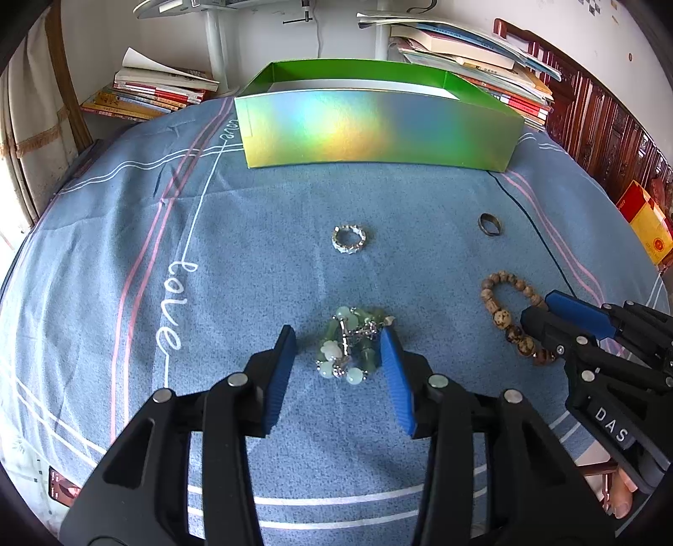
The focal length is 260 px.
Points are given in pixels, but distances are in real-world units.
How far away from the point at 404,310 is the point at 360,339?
0.033 m

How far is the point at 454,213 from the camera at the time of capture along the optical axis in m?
0.189

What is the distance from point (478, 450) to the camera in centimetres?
8.9

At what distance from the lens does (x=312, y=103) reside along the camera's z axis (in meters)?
0.175

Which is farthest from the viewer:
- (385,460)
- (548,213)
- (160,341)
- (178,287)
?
(548,213)

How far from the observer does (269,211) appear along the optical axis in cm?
18.6

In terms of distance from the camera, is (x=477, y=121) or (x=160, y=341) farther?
(x=477, y=121)

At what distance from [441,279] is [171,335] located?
0.550 ft

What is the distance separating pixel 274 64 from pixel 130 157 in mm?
253

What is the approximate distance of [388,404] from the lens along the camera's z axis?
0.109 meters

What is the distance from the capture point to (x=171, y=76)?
30.8cm

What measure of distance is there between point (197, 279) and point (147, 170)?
0.214 metres

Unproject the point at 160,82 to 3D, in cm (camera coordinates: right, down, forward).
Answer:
(-32.6, -34.2, 29.9)

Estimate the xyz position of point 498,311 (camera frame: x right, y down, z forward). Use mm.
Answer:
(96, 27, 130)

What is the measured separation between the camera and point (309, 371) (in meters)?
0.119

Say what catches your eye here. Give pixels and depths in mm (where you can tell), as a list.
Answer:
- jade bracelet [351,347]
- green box [374,130]: 199 mm
- blue cloth [253,235]: 172 mm
- silver ring [348,238]
- dark ring [490,225]

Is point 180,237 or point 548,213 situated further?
point 548,213

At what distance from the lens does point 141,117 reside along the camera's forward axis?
13.60 inches
